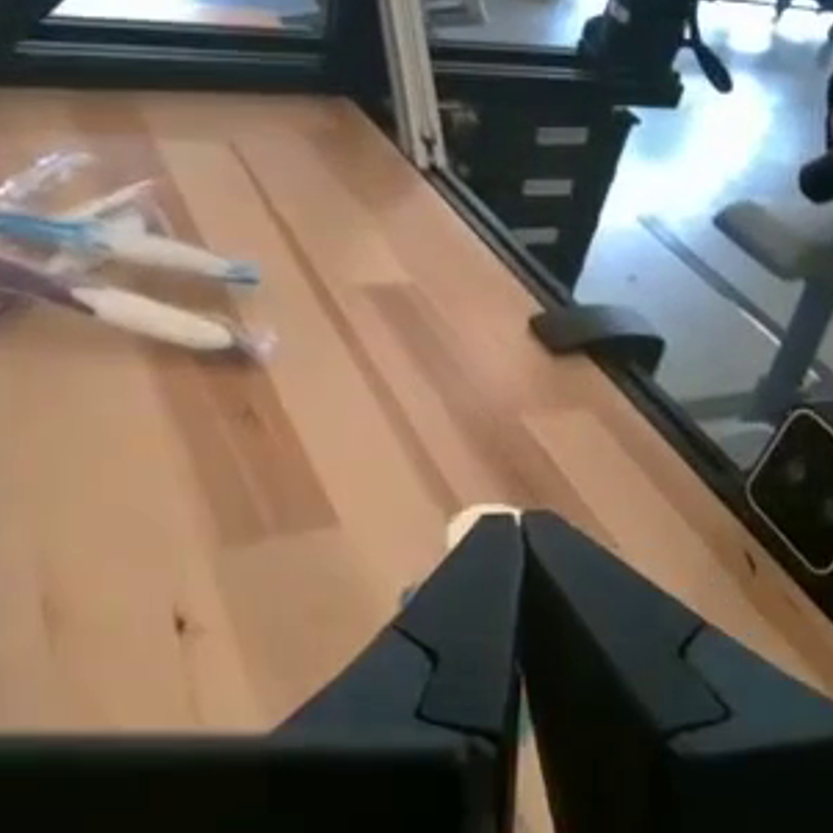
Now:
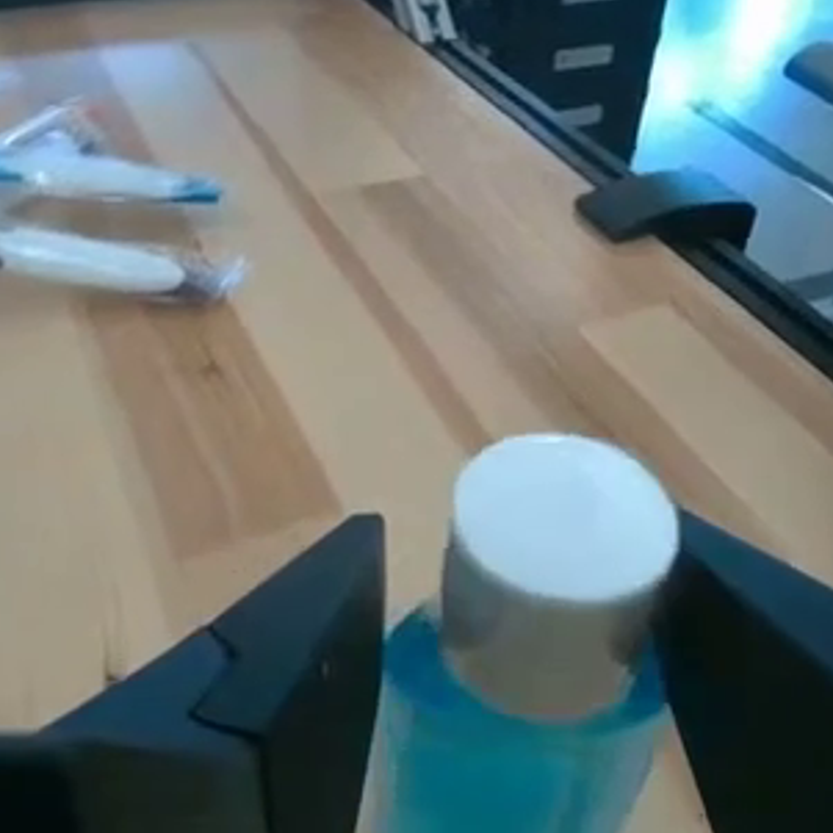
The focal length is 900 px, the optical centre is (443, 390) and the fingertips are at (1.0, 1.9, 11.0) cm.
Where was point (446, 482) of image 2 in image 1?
[416, 517]
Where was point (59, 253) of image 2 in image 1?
[137, 310]
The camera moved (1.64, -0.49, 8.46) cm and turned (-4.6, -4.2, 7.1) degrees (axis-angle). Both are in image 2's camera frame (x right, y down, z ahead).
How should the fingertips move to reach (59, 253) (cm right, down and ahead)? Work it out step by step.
Match in image 1: (137, 310)
Lens distortion: small
Corrected for the turn = (137, 310) rotated by (4.6, 4.2, -7.1) degrees = (195, 273)
Parallax in x = 195 − 59 = 136 px
Pixels from centre = 195 − 443 = -248 px
Depth = (focal length × move right − pixels from centre × move ahead) / parallax = (900 × 1.64 − (-248) × 8.46) / 136 = (1476 − (-2098.08)) / 136 = 3574.08 / 136 = 26.3 cm
Right of the camera = (x − centre x) × depth / focal length = (59 − 443) × 26.3 / 900 = -11.2 cm
Down from the camera = (y − centre y) × depth / focal length = (253 − 390) × 26.3 / 900 = -4.0 cm
Offset = (right, down, depth) − fingertips = (-11.2, -4.0, 26.3) − (1.0, 1.9, 11.0) = (-12.2, -5.9, 15.3) cm
Between the fingers? no
